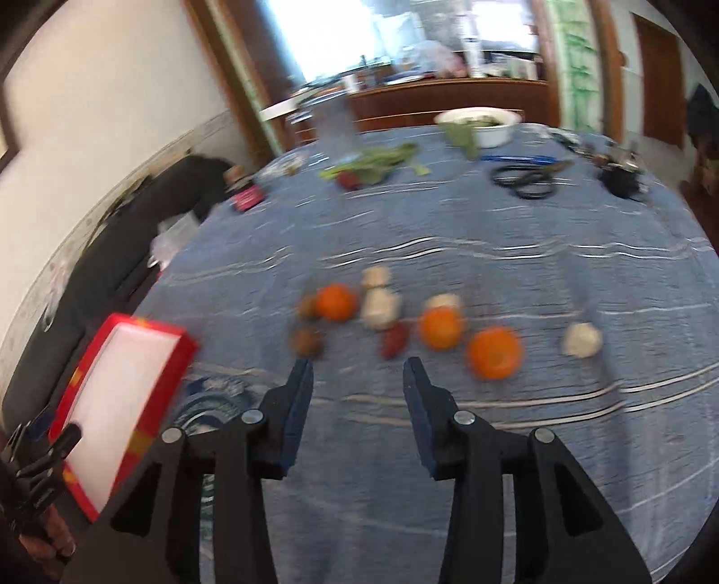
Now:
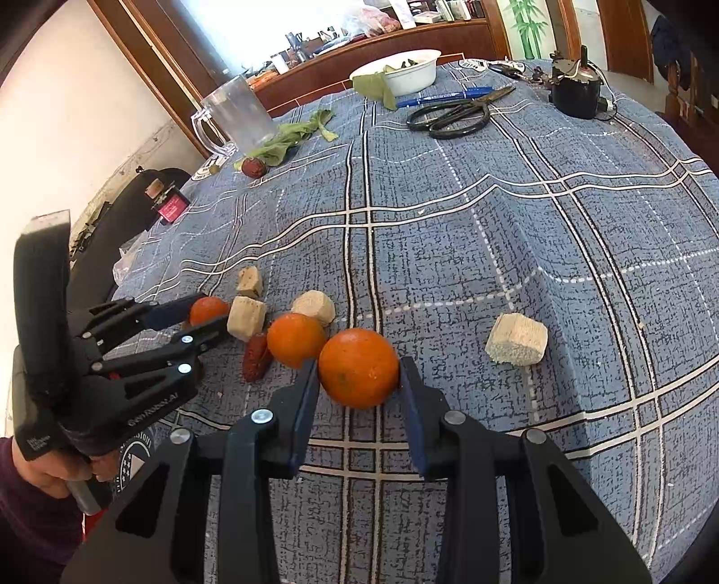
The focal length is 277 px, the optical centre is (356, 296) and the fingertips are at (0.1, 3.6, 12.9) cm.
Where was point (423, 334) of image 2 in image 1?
[522, 334]
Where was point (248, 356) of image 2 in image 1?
[387, 338]
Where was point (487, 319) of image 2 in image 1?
[562, 329]
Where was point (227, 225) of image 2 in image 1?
[328, 225]
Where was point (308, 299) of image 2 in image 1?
[447, 301]
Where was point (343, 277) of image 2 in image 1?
[463, 289]
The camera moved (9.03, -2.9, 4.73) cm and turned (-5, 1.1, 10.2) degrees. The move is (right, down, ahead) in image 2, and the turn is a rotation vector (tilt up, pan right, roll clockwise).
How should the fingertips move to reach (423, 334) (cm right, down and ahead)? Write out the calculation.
Same point in image 1: (522, 334)
Lens distortion: too large to triangulate
Depth by eye: about 13.4 cm
Right of the camera = (x - centre x) * depth / focal length = (423 - 356) * 13.4 / 277 = 3.2 cm
Down from the camera = (y - centre y) * depth / focal length = (334 - 296) * 13.4 / 277 = 1.8 cm
Offset = (right, down, depth) - fingertips = (3.2, 1.8, 13.4) - (0.1, 3.6, 12.9) = (3.1, -1.8, 0.5) cm
Between the fingers? maybe
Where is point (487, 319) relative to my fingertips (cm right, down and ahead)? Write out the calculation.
Same point in image 1: (562, 329)
Lens distortion: too large to triangulate
Depth by eye: about 12.5 cm
Right of the camera: about 6.5 cm
Down from the camera: about 1.1 cm
Offset = (right, down, depth) - fingertips = (6.5, 1.1, 12.5) - (0.1, 3.6, 12.9) = (6.4, -2.5, -0.4) cm
Between the fingers? no
